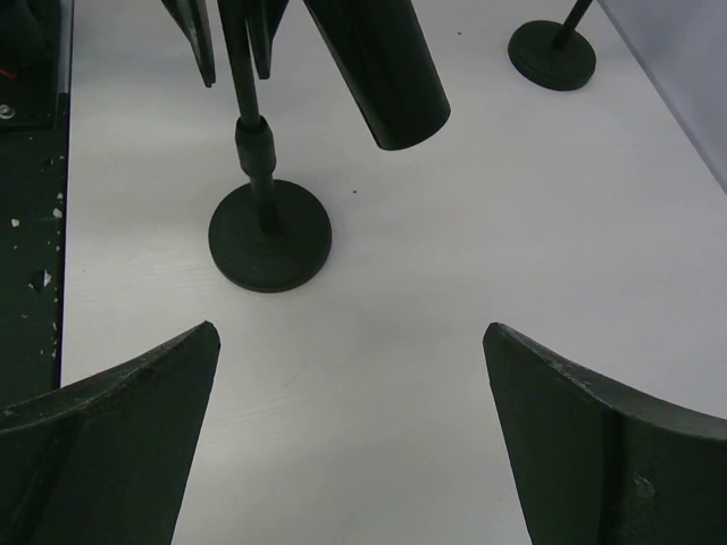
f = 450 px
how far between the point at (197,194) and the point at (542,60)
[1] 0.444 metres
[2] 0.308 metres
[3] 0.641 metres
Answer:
1
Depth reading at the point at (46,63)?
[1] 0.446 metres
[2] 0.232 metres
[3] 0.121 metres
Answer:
1
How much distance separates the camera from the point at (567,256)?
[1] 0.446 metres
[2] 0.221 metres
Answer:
1
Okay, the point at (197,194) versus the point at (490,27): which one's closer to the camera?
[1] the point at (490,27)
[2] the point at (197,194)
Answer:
2
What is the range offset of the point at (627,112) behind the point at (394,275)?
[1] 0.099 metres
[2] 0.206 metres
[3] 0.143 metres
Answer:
3
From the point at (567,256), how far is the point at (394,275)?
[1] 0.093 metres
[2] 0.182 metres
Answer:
2
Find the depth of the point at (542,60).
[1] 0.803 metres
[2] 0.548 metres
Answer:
2
